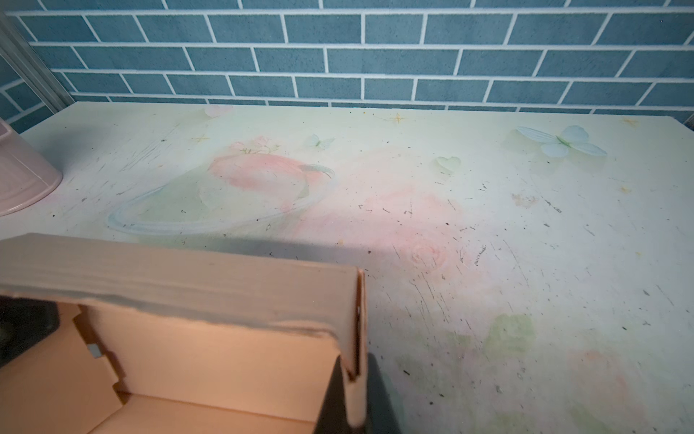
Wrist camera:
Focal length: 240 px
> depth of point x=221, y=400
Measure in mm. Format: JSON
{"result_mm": 149}
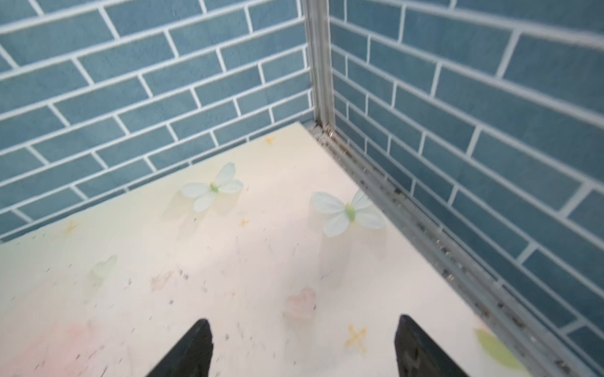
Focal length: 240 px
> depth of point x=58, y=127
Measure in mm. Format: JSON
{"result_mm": 377}
